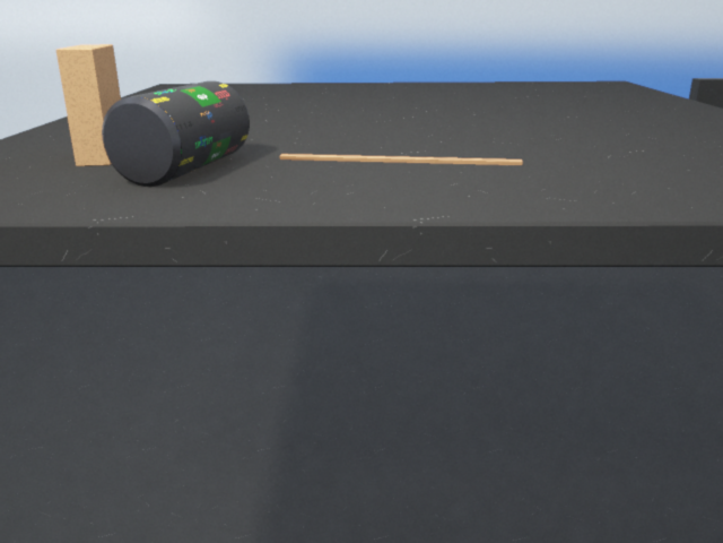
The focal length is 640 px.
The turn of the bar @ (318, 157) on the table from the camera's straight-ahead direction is 82 deg.
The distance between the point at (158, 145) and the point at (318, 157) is 14.8 centimetres.
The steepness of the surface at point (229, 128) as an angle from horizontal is 88 deg.
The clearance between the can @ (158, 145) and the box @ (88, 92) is 4.0 centimetres.
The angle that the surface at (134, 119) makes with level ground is 90 deg.
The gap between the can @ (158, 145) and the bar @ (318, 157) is 3.4 centimetres.
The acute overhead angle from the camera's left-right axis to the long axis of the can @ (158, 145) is 74 deg.
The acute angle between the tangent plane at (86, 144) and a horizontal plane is 90 deg.
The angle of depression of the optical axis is 22 deg.
